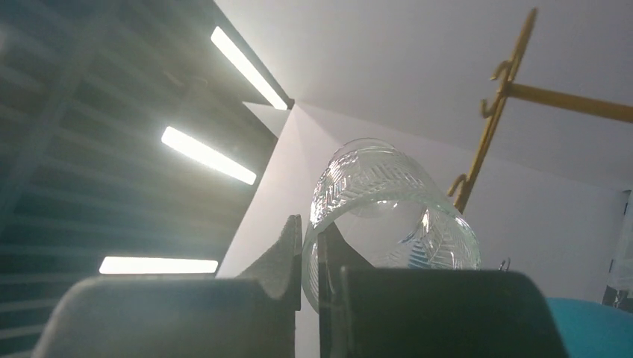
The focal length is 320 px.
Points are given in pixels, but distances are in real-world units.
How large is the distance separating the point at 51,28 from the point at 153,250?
1.563 m

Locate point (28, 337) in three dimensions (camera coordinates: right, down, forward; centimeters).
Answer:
(-166.3, 89.5, 185.0)

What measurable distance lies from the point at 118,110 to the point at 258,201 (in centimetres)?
133.2

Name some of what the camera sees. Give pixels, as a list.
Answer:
- glass bowl (389, 216)

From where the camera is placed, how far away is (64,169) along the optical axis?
174.3cm

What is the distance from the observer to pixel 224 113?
8.636 ft

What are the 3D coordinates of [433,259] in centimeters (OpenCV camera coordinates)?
(5.3, 3.6, 14.8)

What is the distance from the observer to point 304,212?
104.1 cm

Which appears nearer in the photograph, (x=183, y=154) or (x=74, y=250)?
(x=74, y=250)

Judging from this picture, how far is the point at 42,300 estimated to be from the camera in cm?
187.0

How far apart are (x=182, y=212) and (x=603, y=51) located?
2.635 m

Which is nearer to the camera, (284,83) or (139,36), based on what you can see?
(284,83)

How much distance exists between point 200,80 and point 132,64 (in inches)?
20.15

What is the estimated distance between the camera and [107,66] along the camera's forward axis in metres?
1.758

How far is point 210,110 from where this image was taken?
2.496 m

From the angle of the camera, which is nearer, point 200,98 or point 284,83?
point 284,83

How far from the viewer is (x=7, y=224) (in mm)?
1610

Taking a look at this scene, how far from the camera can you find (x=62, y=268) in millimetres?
1905
